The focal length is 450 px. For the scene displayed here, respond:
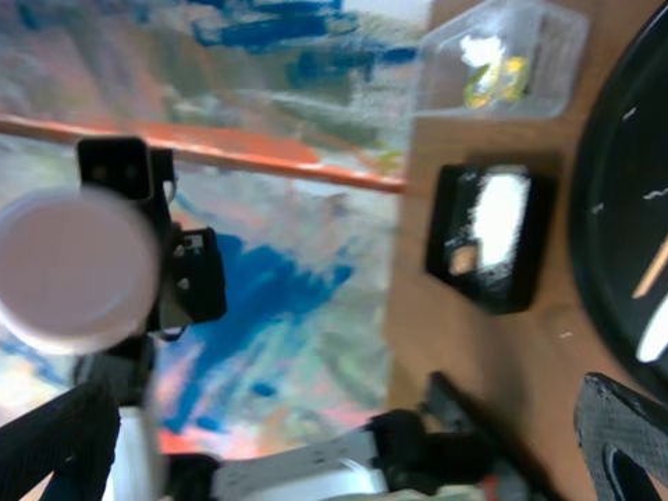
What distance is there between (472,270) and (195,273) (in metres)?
0.48

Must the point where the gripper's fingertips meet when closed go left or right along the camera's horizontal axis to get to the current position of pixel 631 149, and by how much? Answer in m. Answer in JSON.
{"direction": "right", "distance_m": 0.278}

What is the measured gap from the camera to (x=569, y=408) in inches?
18.19

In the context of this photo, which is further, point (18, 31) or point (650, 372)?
point (18, 31)

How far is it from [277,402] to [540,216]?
0.84m

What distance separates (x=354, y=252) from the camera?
1102 mm

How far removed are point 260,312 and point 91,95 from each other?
0.59 meters

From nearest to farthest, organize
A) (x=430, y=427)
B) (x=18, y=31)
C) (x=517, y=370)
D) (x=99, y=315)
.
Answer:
(x=99, y=315) → (x=517, y=370) → (x=430, y=427) → (x=18, y=31)

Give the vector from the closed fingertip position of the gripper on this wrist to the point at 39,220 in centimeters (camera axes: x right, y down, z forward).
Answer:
(-10.6, -4.5, 6.6)

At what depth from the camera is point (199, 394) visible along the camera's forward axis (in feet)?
3.60

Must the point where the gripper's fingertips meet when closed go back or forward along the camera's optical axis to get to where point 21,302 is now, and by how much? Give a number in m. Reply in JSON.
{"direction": "forward", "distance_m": 0.062}

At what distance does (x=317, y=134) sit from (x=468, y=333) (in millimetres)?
579

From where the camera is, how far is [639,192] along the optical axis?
400 millimetres

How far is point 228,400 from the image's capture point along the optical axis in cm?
111.5

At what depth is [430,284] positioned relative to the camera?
0.85m

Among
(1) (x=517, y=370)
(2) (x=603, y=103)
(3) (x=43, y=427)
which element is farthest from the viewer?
(1) (x=517, y=370)

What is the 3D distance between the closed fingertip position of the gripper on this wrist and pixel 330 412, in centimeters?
114.3

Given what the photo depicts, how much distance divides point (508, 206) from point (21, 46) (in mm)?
983

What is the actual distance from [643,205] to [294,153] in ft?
2.50

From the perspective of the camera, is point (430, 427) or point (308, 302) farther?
point (308, 302)

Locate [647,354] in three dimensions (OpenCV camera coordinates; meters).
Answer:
(0.266, 0.088, 0.372)

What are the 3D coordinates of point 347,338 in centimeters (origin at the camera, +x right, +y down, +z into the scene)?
(3.5, 22.2, 113.9)

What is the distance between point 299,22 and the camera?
0.99 m

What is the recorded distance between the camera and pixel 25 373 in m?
1.02

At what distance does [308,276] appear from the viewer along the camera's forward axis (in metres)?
1.09

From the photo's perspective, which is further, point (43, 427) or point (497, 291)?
point (497, 291)

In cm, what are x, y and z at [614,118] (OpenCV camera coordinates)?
(27.8, -13.0, 43.5)
